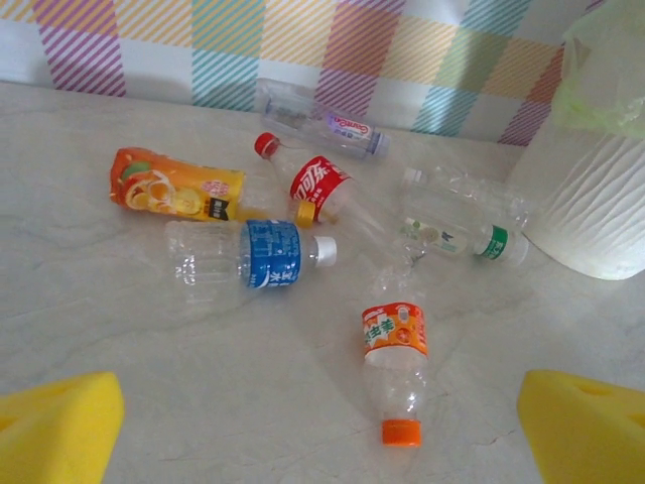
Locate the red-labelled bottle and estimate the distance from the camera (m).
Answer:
(316, 182), 0.432 m

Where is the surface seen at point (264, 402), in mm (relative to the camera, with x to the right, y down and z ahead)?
(-43, 131, 325)

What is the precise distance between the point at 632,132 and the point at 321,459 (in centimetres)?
40.7

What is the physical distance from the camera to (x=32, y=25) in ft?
1.521

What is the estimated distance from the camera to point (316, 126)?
53.6cm

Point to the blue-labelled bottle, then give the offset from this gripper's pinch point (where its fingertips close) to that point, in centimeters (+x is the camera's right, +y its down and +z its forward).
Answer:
(257, 254), offset (-5.3, -2.5, 25.6)

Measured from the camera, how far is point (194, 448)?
11.52 inches

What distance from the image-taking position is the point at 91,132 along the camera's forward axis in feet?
1.573

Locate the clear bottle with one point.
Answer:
(324, 116)

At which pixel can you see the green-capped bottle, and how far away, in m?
(459, 231), 0.448 m

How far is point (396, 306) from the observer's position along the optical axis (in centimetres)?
34.8

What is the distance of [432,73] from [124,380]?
559mm

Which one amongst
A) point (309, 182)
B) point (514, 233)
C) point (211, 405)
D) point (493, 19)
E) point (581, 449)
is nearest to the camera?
point (581, 449)

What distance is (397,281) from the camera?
1.274ft

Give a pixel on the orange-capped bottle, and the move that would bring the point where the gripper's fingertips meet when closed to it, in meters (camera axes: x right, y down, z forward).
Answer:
(395, 363), offset (0.063, 0.062, 0.228)

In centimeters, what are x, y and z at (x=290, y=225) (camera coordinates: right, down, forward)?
(-2.4, -1.7, 37.3)

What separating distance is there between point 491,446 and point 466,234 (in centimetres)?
21.6

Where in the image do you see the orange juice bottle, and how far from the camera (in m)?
[177, 186], 0.383 m

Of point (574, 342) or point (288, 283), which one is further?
point (574, 342)

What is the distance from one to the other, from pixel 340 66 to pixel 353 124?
0.098 metres

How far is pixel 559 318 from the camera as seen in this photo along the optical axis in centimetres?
46.2

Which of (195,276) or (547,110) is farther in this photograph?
(547,110)

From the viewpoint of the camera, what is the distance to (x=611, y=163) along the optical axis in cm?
41.6
